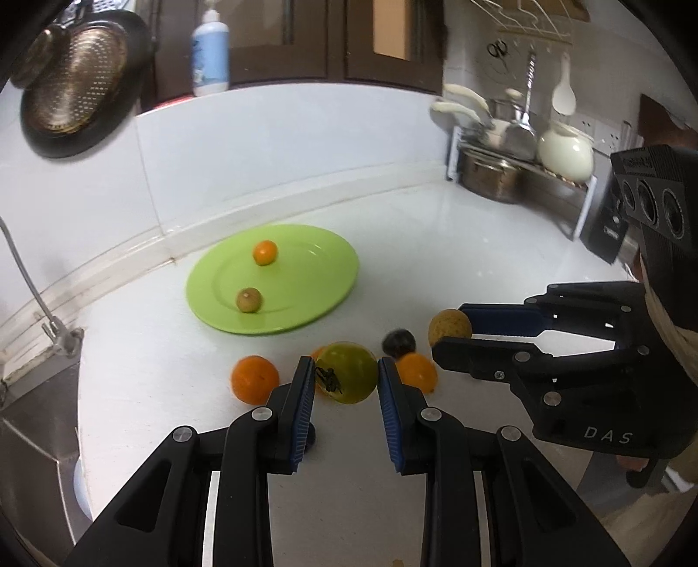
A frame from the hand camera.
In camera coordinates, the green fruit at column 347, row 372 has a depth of 0.107 meters.
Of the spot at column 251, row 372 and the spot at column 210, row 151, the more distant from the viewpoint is the spot at column 210, row 151.
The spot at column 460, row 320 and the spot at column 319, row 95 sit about 0.440 meters from each other.
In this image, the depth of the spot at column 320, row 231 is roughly 0.378 meters.
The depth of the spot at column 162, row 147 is 0.272 meters.
